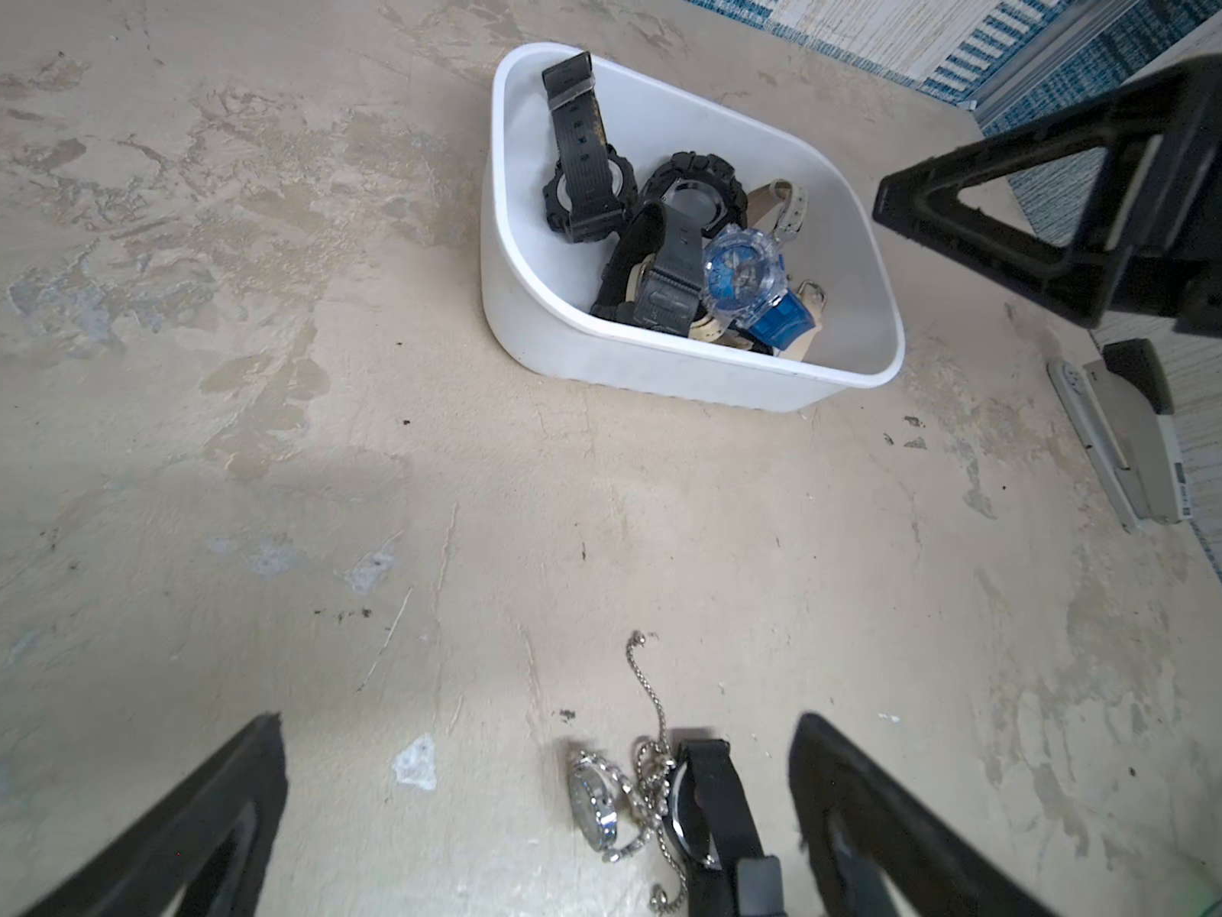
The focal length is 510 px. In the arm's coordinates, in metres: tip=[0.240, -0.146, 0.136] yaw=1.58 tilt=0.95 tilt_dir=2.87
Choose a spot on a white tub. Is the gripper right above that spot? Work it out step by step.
White tub: at (602, 348)
Where the gripper would land: (425, 714)
Gap right in the image ≈ 0.053 m
Gap up in the image ≈ 0.134 m
Image right, in the arm's axes = (cos(yaw), sin(yaw)) = (cos(1.58), sin(1.58)) = (-0.009, 1.000)
Image up, in the arm's axes = (-sin(yaw), cos(yaw)) = (-1.000, -0.009)
Move = gap right · image right + gap up · image up = 0.053 · (-0.009, 1.000) + 0.134 · (-1.000, -0.009) = (-0.134, 0.052) m
Goal = tip + move = (0.240, -0.146) + (-0.134, 0.052) = (0.106, -0.094) m
Distance to move = √((-0.134)² + 0.052²) = 0.144 m
Lined up (within 0.02 m)? 0.144 ≥ 0.02, so no
